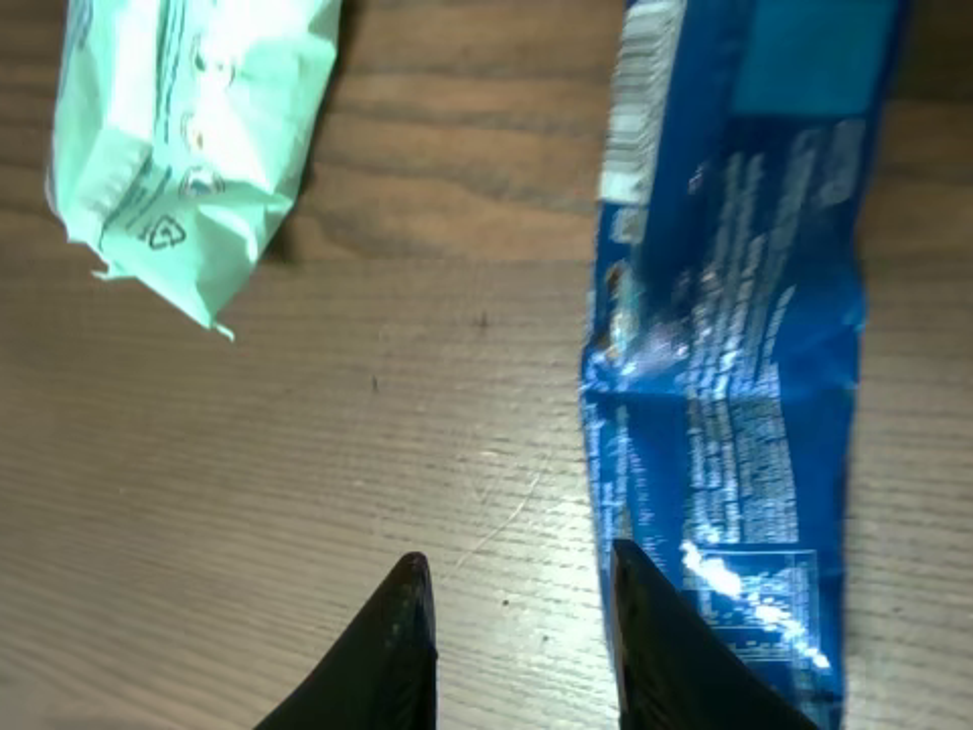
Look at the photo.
Counting sideways only, which of the teal packet near x=195, y=78 or the blue packet near x=749, y=78 sits farther from the right side of the frame? -> the teal packet
Which direction, right or left, would the blue packet near x=749, y=78 travel in this view if relocated farther from the gripper on the same side? -> right
If the teal packet near x=195, y=78 were nudged slightly to the left in the image, would the gap between it and the barcode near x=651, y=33 in the photo shrink? -> no
If the barcode were pushed sideways toward the image's nearest edge, would it go right or left? -> right
